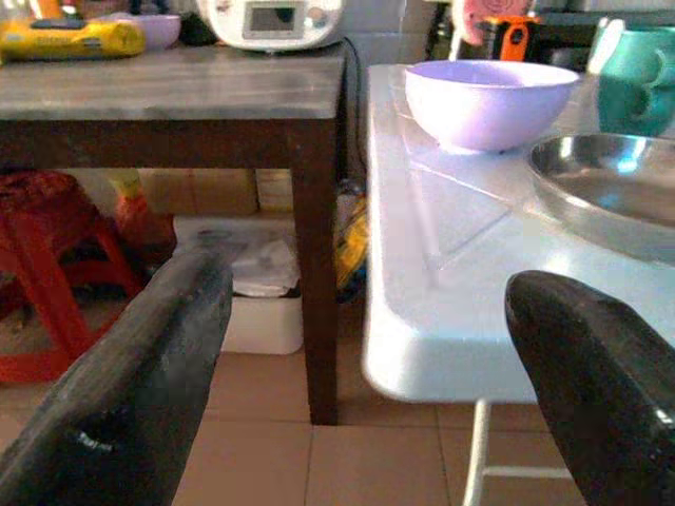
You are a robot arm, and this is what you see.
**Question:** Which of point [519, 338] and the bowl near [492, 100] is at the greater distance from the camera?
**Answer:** The bowl near [492, 100].

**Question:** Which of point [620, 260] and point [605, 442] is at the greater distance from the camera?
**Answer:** Point [620, 260].

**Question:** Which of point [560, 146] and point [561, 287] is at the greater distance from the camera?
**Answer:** Point [560, 146].

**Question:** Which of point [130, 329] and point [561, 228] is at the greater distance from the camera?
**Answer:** Point [561, 228].

